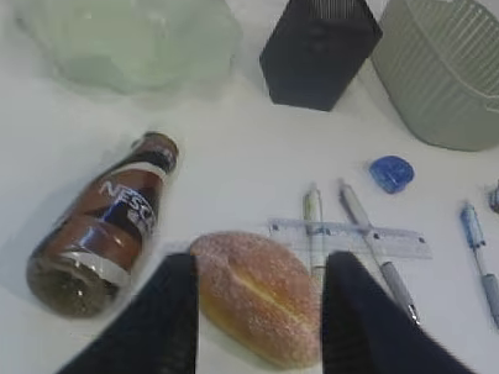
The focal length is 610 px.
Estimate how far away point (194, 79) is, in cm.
60.6
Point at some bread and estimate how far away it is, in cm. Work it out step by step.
Location: (258, 295)
Edges: (255, 235), (255, 352)
Size in the image = 352 - 235 = 117 px
Actual size ~ 7.6 cm
Depth = focal length * actual size / size in the image = 610 * 7.6 / 117 = 39.6 cm
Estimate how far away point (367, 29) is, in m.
0.58
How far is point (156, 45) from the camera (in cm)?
61.3
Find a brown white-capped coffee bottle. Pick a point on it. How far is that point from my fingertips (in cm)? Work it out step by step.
Where the fingertips would meet: at (262, 297), depth ~ 12.0 cm
Brown white-capped coffee bottle: at (80, 267), depth ~ 35.6 cm
Ahead = object depth - fingertip depth = 35.6 - 12.0 = 23.6 cm
Right of the fingertips ~ -10.2 cm
Down from the fingertips ~ 4.4 cm
Total distance = sqrt(ahead**2 + right**2 + down**2) = sqrt(23.6**2 + (-10.2)**2 + 4.4**2) = 26.1 cm
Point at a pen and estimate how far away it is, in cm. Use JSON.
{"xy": [469, 221], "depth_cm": 60.8}
